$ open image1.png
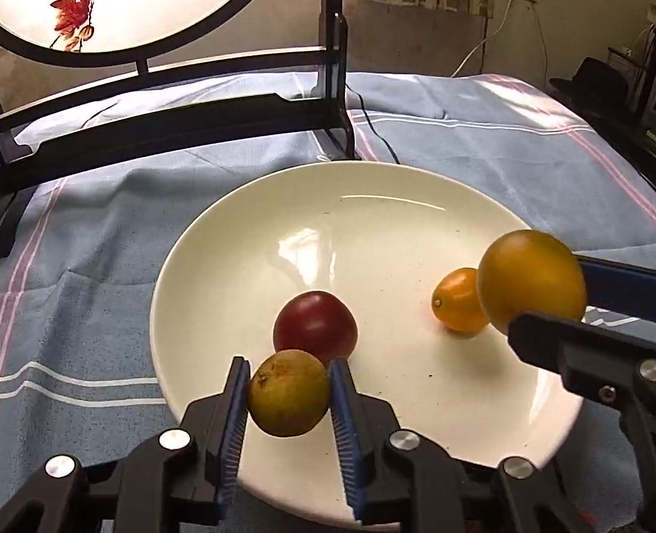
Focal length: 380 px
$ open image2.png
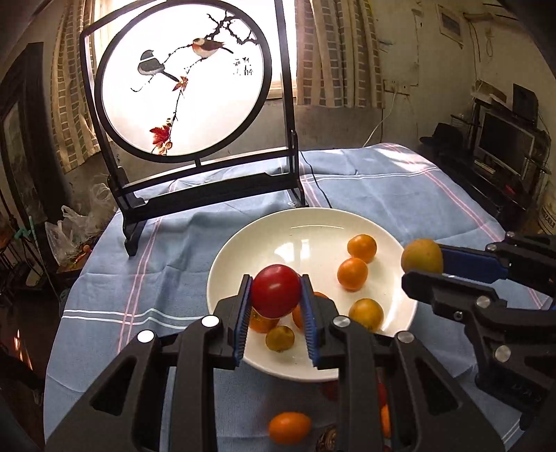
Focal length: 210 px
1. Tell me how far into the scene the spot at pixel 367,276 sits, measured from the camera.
258 mm
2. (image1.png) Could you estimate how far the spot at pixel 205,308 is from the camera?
209 mm
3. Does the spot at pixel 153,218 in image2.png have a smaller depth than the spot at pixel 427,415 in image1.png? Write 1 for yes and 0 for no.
0
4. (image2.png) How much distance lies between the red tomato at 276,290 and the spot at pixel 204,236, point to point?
281 mm
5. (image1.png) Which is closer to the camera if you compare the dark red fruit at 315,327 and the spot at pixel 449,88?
The dark red fruit at 315,327
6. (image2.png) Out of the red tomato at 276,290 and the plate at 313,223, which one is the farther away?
The plate
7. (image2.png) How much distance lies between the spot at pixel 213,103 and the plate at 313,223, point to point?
252 mm
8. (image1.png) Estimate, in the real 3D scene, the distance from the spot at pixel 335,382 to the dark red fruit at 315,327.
69 mm
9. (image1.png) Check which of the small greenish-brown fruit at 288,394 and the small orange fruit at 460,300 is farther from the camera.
The small orange fruit
